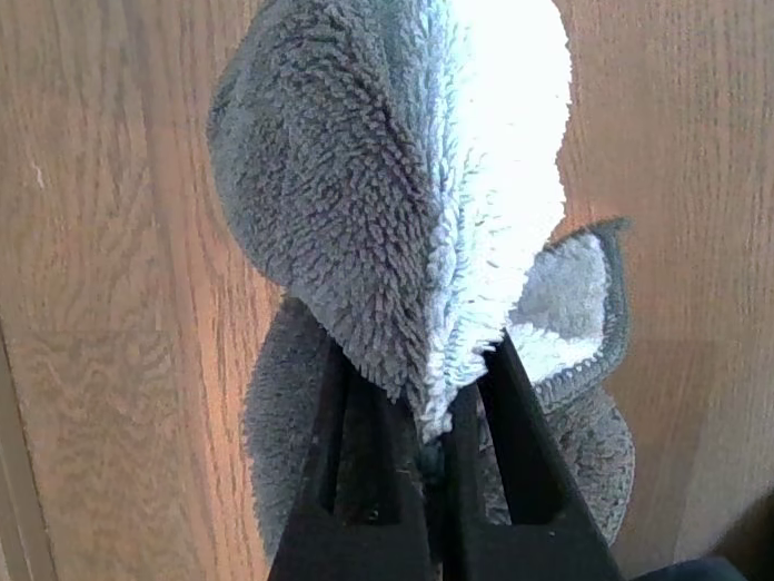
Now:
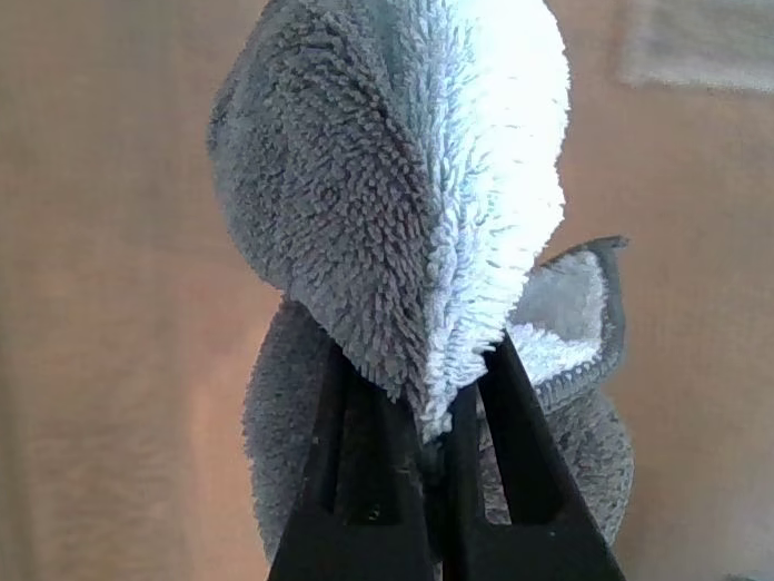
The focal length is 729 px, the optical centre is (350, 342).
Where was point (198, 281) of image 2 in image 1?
[190, 157]
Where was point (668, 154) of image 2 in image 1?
out of view
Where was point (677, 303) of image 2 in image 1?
[725, 145]
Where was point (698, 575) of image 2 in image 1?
[764, 467]
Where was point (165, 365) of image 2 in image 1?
[161, 259]
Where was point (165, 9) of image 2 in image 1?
out of view
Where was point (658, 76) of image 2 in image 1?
out of view
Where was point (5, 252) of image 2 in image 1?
out of view
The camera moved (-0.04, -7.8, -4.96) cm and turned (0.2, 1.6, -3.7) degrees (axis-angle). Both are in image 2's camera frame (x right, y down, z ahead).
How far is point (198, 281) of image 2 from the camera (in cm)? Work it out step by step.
Same point in image 1: (190, 157)
Lens distortion: small
Without the rotation = (190, 157) rotated by (-0.2, -1.6, 3.7) degrees = (181, 148)
Disparity in y = 148 − 281 = -133 px
Pixels from centre = 148 − 342 = -194 px
Depth = (focal length × move down − pixels from centre × move ahead) / disparity = (729 × (-7.8) − (-194) × (-4.96)) / (-133) = (-5686.2 − 962.24) / (-133) = -6648.44 / (-133) = 50.0 cm
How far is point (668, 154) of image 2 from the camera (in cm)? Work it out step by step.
Same point in image 1: out of view, so can't triangulate
Depth by eye ≈ 45.9 cm
